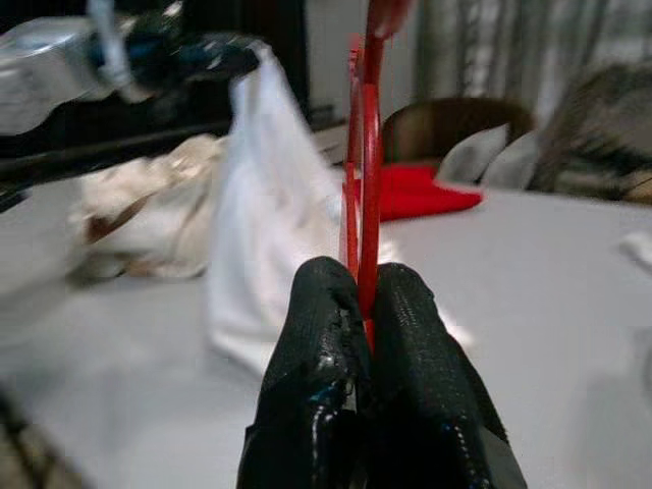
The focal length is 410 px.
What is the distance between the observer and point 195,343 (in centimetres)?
36.5

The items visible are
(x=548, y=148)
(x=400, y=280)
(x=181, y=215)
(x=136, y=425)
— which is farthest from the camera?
(x=548, y=148)

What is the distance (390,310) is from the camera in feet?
0.244

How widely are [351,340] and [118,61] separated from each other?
0.335m

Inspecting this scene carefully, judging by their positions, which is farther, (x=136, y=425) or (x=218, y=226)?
(x=218, y=226)

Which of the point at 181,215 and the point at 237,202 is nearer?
the point at 237,202

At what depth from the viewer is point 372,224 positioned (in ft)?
0.249

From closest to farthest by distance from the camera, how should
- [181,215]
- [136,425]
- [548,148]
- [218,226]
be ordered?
1. [136,425]
2. [218,226]
3. [181,215]
4. [548,148]

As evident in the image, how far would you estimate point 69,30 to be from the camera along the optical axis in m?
0.315

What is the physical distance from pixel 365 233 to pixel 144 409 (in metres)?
0.292

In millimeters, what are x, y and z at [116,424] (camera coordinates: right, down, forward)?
(-147, 126, 292)

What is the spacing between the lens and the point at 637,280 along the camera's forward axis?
1.378 feet

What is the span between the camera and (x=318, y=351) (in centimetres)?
6.1

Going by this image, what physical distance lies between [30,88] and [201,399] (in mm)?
273

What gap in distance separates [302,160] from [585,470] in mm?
289

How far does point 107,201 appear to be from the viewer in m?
0.503

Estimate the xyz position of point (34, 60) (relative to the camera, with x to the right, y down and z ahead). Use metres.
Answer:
(-0.219, -0.140, 0.309)

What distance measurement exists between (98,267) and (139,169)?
0.204 m

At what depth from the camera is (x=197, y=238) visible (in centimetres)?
48.0

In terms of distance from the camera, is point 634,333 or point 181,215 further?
point 181,215

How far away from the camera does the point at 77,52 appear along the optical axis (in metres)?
0.317

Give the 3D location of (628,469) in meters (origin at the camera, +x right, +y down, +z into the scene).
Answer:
(0.173, 0.128, 0.238)

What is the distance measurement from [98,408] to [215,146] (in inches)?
21.39
